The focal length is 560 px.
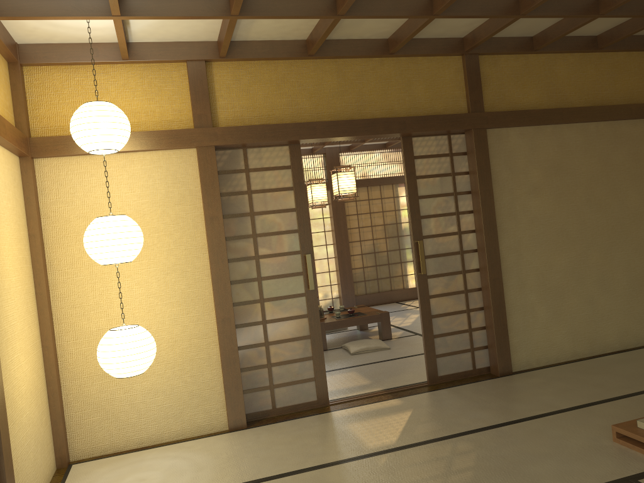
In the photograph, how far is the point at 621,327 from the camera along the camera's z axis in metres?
5.44

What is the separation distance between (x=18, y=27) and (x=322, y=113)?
2.26 meters

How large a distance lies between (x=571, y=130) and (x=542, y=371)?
89.8 inches

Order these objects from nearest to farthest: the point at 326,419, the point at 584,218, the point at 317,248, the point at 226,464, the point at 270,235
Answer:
1. the point at 226,464
2. the point at 326,419
3. the point at 270,235
4. the point at 584,218
5. the point at 317,248

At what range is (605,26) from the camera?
5087 millimetres

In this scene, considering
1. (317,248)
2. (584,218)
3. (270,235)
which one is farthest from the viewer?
(317,248)

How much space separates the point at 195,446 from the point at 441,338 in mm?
2316

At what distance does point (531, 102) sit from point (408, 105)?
125cm

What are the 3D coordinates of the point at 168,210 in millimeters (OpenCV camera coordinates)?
(-1186, -240, 4302)

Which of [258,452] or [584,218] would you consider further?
[584,218]

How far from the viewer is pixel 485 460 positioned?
3.31 metres

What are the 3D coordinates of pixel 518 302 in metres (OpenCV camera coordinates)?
(1.81, 0.56, 5.13)

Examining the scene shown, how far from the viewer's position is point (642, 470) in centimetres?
297

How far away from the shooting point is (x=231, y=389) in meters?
4.36

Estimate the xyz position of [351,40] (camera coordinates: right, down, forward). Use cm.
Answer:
(25, -168, 465)

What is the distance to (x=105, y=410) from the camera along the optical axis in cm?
416

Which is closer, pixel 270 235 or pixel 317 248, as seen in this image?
pixel 270 235

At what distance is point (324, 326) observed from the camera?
22.7 ft

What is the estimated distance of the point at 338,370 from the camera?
586 cm

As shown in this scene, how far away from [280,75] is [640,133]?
3.64m

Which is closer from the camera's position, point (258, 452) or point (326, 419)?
point (258, 452)

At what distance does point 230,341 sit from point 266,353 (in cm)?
39

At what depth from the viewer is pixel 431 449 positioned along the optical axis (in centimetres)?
356
